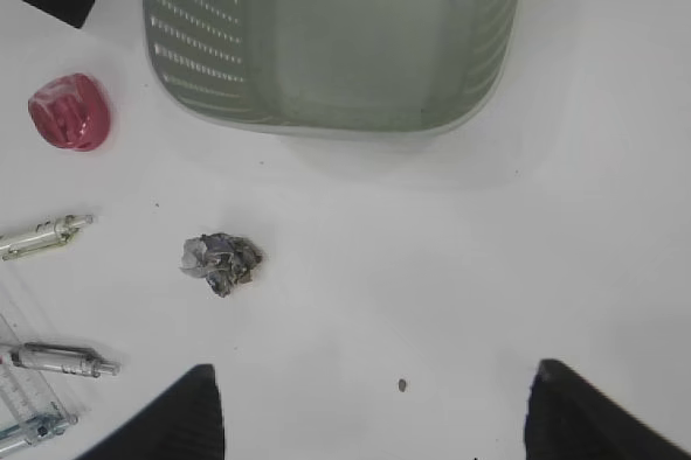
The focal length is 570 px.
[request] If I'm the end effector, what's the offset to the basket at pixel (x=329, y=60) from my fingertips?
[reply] 0.7 inches left, 1.6 inches up and 9.3 inches forward in the gripper frame.
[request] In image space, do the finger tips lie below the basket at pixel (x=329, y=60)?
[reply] Yes.
